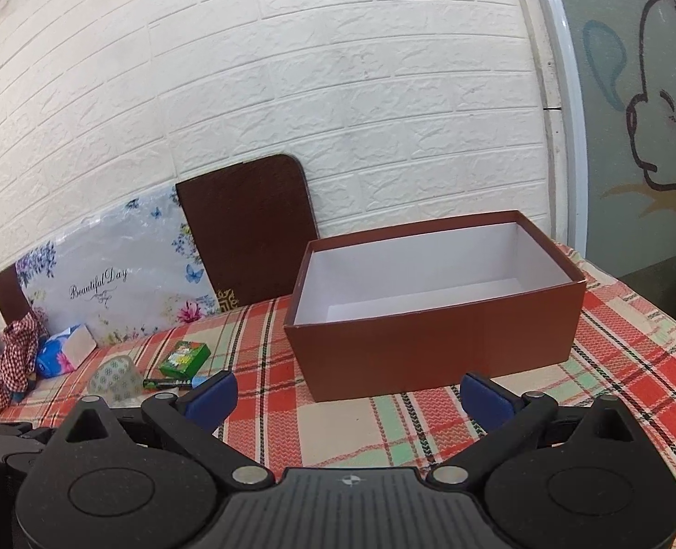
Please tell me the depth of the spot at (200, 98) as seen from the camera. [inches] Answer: about 18.8 inches
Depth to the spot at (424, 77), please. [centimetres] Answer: about 49.8 centimetres
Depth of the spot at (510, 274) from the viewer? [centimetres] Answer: about 44.3 centimetres
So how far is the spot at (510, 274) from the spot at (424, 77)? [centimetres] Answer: about 35.5 centimetres
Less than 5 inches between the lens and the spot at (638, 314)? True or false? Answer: false
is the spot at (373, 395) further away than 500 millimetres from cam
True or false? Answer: false
